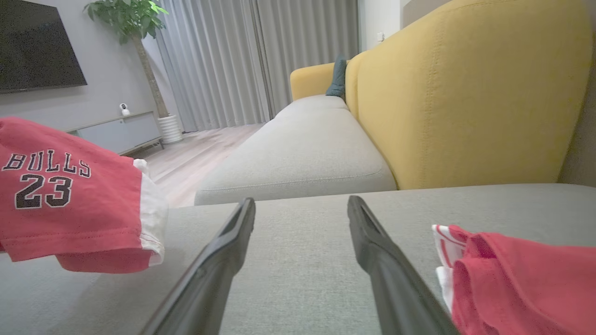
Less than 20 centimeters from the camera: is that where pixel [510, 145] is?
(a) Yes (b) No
b
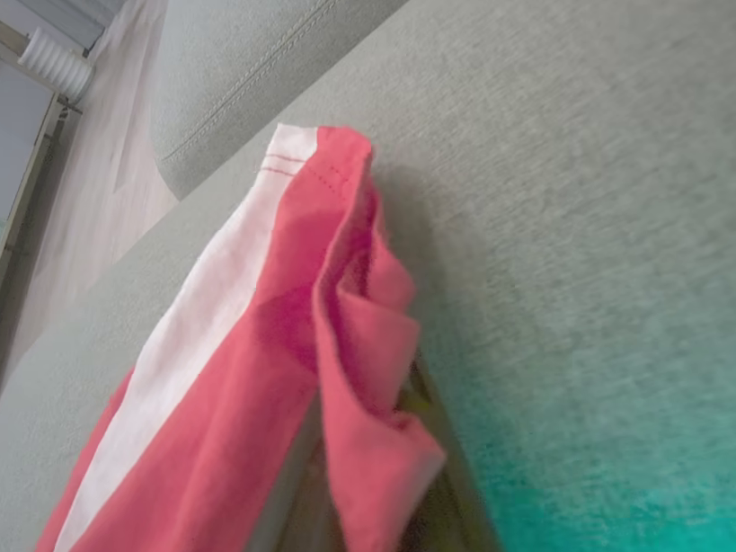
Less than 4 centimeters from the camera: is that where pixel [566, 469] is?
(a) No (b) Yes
a
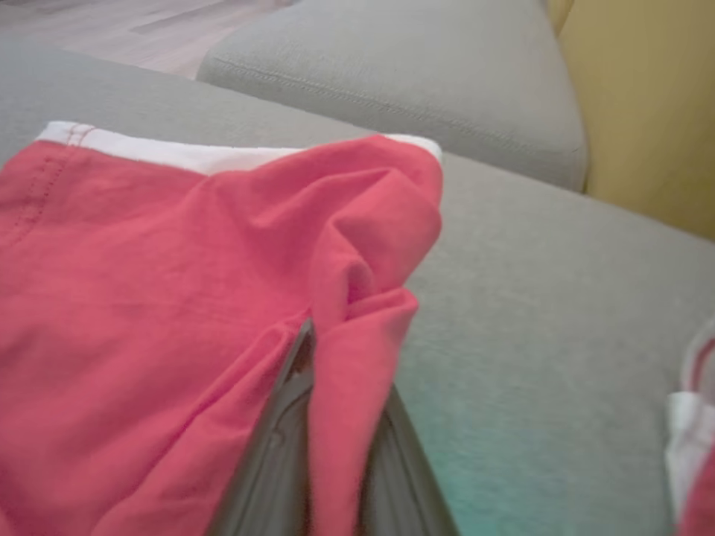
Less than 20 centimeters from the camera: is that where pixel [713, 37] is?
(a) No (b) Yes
a
